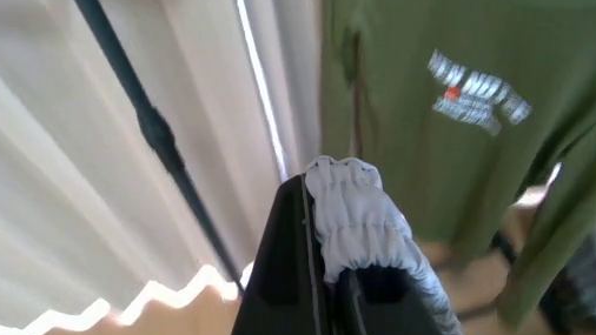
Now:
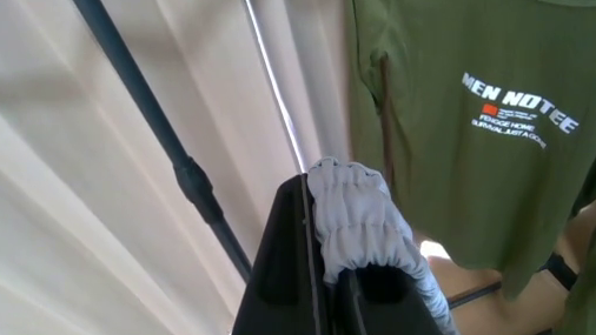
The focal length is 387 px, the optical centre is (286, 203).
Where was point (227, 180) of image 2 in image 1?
[199, 132]
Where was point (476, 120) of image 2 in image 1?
[436, 105]
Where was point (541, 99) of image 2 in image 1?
[498, 87]
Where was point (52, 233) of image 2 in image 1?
[18, 165]
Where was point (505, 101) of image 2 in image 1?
[466, 87]
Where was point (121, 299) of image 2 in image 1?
[88, 237]
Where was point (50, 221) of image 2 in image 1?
[15, 153]
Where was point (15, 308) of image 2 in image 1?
out of view
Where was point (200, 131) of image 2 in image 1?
[174, 79]
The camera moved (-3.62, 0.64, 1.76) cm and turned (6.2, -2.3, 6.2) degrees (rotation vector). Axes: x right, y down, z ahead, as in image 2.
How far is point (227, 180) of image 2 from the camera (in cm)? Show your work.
Match in image 1: (199, 132)
Lens distortion: small
With the camera's turn undone = (199, 132) rotated by (-6.2, 2.3, -6.2) degrees = (211, 184)
Disparity in x = 211 - 227 = -16 px
Pixels from centre = 211 - 286 = -75 px
Depth = (focal length * move right - pixels from centre * move ahead) / disparity = (387 * (-3.62) - (-75) * 1.76) / (-16) = (-1400.94 - (-132)) / (-16) = -1268.94 / (-16) = 79.3 cm
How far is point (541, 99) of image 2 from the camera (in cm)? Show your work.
Match in image 1: (498, 87)
Lens distortion: small
With the camera's turn undone = (498, 87) rotated by (-6.2, 2.3, -6.2) degrees = (500, 107)
Disparity in x = 500 - 541 = -41 px
Pixels from centre = 500 - 286 = 214 px
Depth = (focal length * move right - pixels from centre * move ahead) / disparity = (387 * (-3.62) - 214 * 1.76) / (-41) = (-1400.94 - 376.64) / (-41) = -1777.58 / (-41) = 43.4 cm
